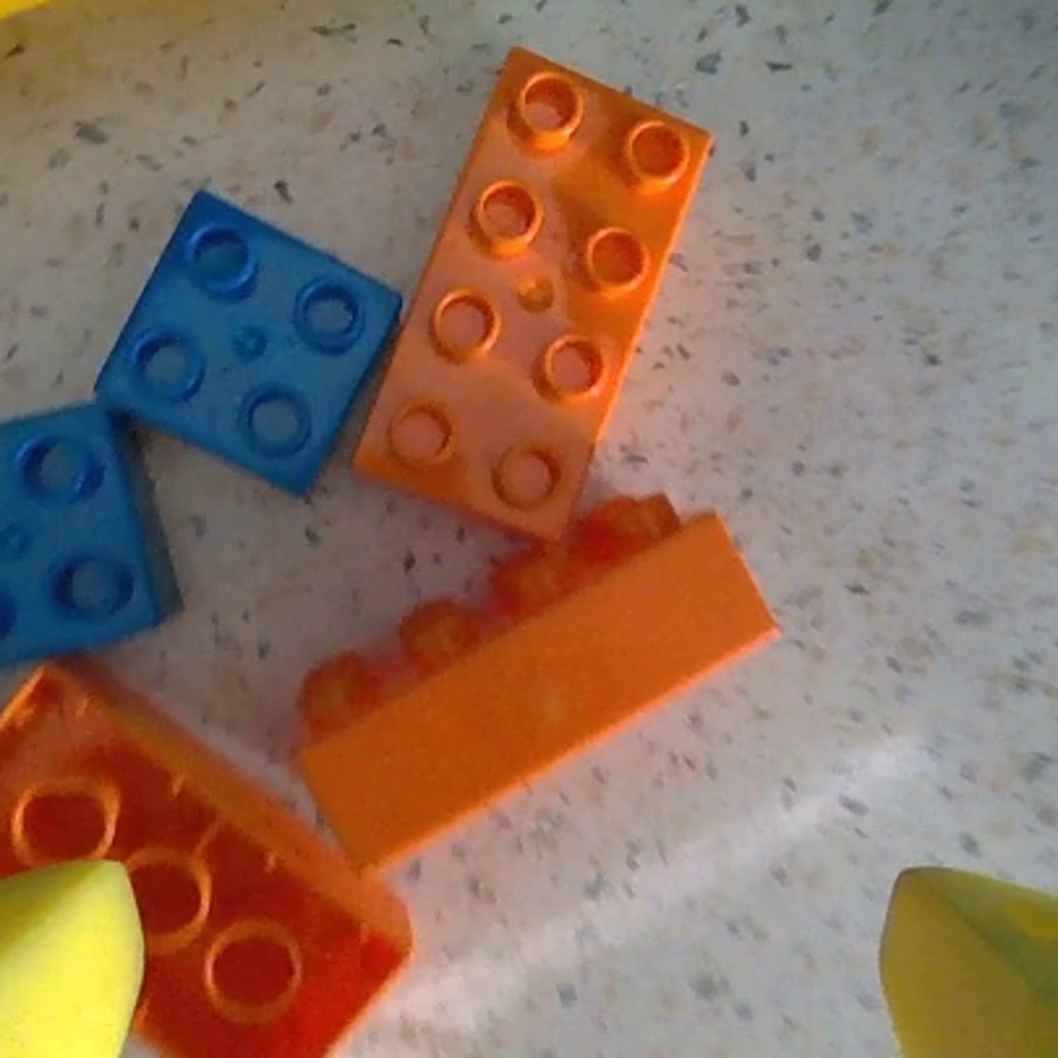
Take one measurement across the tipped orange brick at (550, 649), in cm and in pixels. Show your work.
Actual span ≈ 6.2 cm
Opposite edges: (311, 791), (730, 544)
Span in the image = sqrt((730 - 311)^2 + (791 - 544)^2) = 486 px
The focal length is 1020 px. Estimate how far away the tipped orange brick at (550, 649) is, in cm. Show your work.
Depth = focal length * actual span / span in the image = 1020 * 6.2 / 486 = 13.0 cm
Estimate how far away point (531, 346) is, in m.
0.141
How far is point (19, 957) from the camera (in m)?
0.073
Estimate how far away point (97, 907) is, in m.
0.085
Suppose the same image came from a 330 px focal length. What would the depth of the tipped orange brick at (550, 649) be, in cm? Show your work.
Depth = focal length * actual span / span in the image = 330 * 6.2 / 486 = 4.2 cm
